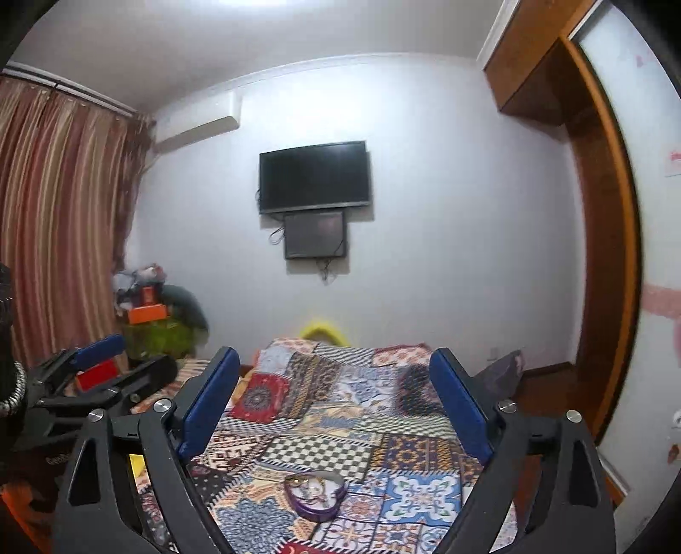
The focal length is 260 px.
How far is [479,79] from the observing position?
1358 millimetres

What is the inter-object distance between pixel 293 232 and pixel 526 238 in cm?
161.3

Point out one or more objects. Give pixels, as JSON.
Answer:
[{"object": "striped curtain", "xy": [55, 221]}]

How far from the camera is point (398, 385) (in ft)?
2.788

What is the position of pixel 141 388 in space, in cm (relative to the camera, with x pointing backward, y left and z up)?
(-10.6, 10.4, -5.8)

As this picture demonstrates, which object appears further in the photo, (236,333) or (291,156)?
(236,333)

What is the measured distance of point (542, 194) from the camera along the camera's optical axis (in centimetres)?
139.1

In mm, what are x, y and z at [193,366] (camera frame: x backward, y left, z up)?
(-1204, 735, -446)

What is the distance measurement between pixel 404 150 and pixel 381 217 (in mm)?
496

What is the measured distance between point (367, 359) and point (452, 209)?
112.8cm

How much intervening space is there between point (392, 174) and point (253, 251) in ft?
3.504

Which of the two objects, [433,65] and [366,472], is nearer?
[366,472]

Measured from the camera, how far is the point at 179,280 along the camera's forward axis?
1.877 meters

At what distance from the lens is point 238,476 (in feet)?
1.194

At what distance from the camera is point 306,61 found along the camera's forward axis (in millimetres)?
1562

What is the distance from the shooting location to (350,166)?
1.541m

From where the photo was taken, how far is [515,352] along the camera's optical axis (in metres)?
1.390

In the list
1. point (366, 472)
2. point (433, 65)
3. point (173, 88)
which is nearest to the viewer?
point (366, 472)
